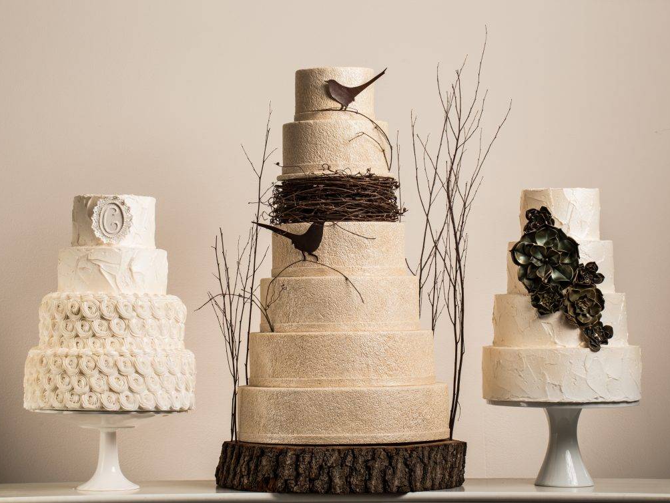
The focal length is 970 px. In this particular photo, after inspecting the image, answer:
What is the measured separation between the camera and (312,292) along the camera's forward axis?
8.45ft

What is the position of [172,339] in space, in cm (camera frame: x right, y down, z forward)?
(-43, 24, 259)

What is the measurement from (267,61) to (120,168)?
0.62 meters

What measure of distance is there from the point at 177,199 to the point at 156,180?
3.7 inches

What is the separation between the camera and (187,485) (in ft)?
8.89

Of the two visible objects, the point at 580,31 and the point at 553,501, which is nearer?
the point at 553,501

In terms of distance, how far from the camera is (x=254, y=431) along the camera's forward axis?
2553 millimetres

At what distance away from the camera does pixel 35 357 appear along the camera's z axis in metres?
2.53

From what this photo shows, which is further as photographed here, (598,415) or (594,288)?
(598,415)

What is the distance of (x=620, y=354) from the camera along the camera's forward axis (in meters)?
2.60

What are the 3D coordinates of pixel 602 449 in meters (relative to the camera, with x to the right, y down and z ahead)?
(0.92, 0.68, 3.32)

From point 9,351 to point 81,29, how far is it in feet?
3.59

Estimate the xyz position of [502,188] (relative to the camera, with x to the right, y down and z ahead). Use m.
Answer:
(0.58, -0.22, 3.33)

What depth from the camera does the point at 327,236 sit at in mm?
2609

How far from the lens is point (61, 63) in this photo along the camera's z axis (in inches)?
128

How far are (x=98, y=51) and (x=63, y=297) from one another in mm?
1088

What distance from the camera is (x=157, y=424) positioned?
321 cm

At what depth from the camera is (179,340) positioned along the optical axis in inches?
103

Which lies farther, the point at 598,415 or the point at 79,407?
the point at 598,415

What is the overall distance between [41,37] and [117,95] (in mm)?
316

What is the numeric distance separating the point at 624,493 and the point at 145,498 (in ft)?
4.14
